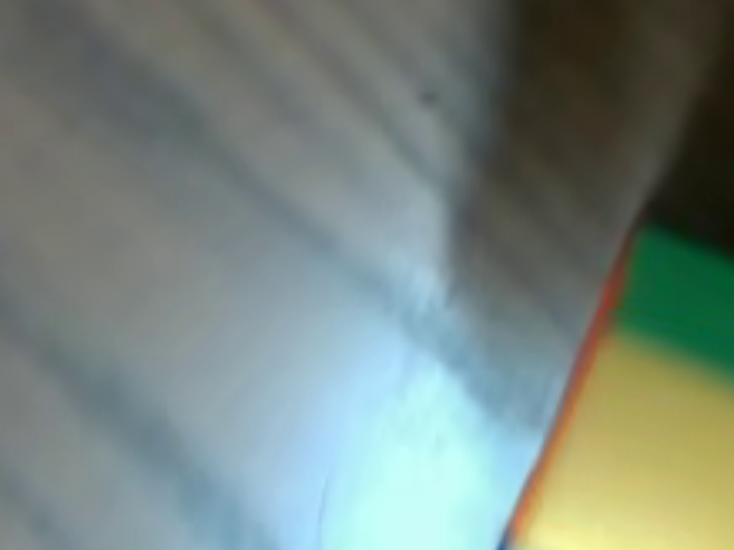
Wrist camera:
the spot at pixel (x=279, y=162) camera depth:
15.7 centimetres
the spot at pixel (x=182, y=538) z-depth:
17.6 centimetres
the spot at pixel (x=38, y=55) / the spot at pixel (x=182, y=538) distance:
7.4 centimetres
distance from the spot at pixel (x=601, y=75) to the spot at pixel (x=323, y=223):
4.4 centimetres
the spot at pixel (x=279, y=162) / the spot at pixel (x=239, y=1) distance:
2.2 centimetres
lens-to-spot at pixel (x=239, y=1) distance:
15.4 centimetres
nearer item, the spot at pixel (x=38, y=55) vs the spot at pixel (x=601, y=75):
The spot at pixel (x=601, y=75)
